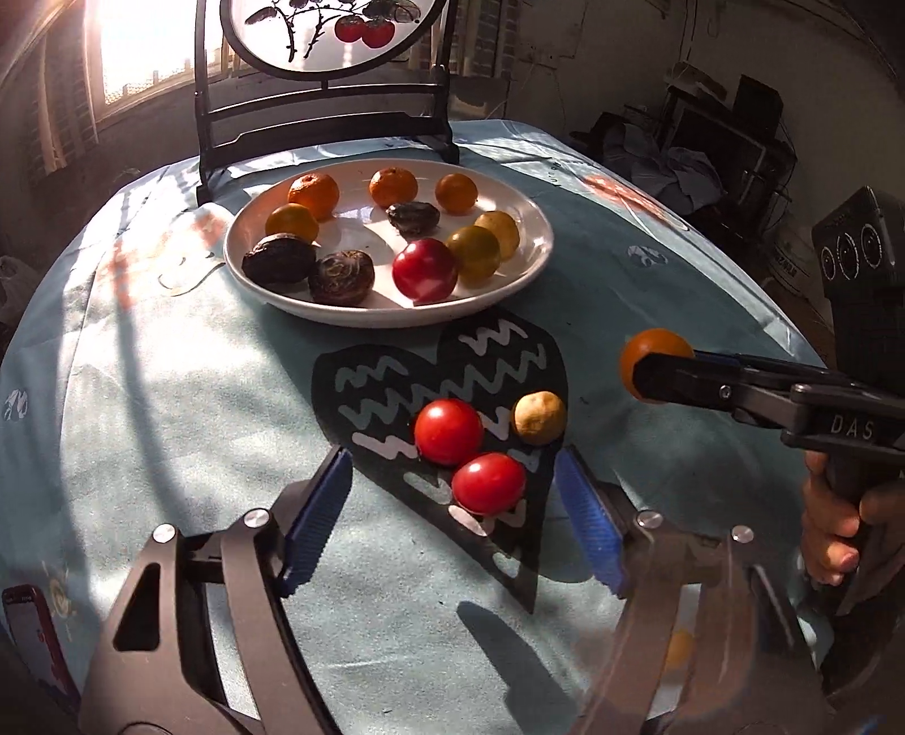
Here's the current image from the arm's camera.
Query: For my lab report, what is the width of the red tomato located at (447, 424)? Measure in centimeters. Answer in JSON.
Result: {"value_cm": 3.0}
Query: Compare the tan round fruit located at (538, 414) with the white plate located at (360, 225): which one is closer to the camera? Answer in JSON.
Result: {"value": "tan round fruit"}
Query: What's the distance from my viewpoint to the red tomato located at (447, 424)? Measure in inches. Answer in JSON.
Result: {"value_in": 5.8}
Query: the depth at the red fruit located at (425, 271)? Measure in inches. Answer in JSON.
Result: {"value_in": 7.7}
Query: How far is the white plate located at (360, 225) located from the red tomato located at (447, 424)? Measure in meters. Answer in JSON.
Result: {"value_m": 0.212}
